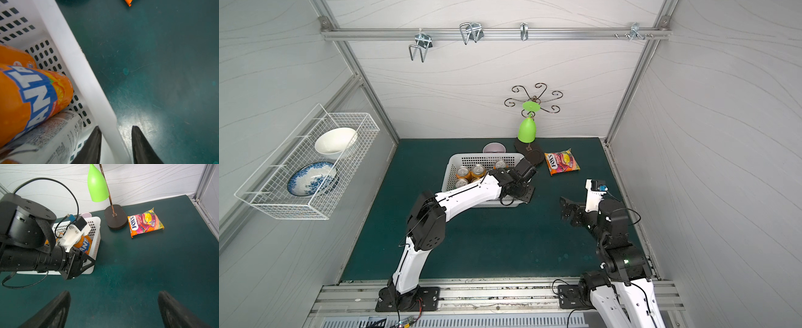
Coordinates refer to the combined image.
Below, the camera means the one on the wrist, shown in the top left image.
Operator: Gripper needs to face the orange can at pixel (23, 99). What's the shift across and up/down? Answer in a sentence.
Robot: The alignment correction needed for the orange can at pixel (23, 99) in the gripper frame is 8.2 centimeters to the left and 3.8 centimeters up.
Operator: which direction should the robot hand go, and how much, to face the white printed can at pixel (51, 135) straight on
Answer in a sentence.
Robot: The end effector points straight at the white printed can at pixel (51, 135) after shifting 7.4 centimeters to the left and 1.0 centimeters down.
